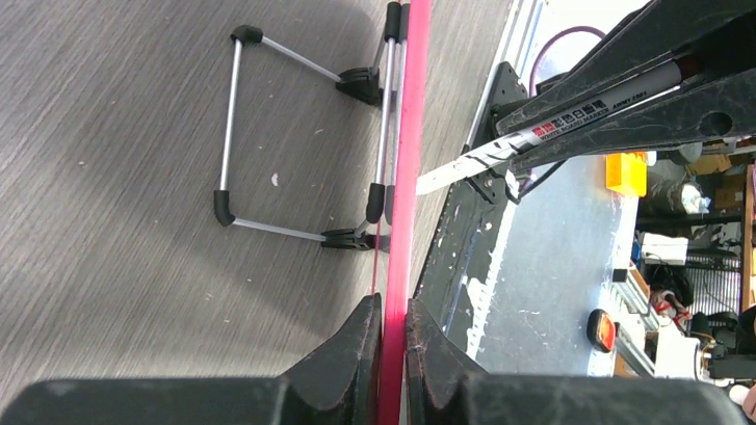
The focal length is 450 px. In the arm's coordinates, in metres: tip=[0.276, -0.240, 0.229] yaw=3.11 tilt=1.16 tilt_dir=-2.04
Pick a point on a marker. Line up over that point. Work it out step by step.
Marker: pixel (665, 77)
Where the gripper would land: (170, 303)
Gap right in the image ≈ 0.078 m
Gap up in the image ≈ 0.085 m
Image right, in the arm's axes = (cos(yaw), sin(yaw)) = (cos(3.11), sin(3.11)) = (-1.000, 0.032)
Image up, in the arm's axes = (-sin(yaw), cos(yaw)) = (-0.032, -1.000)
Move = gap right × image right + gap up × image up = 0.078 × (-1.000, 0.032) + 0.085 × (-0.032, -1.000) = (-0.081, -0.083) m
Goal = tip + move = (0.276, -0.240) + (-0.081, -0.083) = (0.195, -0.323) m
Distance to move = √((-0.081)² + (-0.083)²) = 0.116 m
Lined up before the move (within 0.02 m)? 0.116 ≥ 0.02, so no
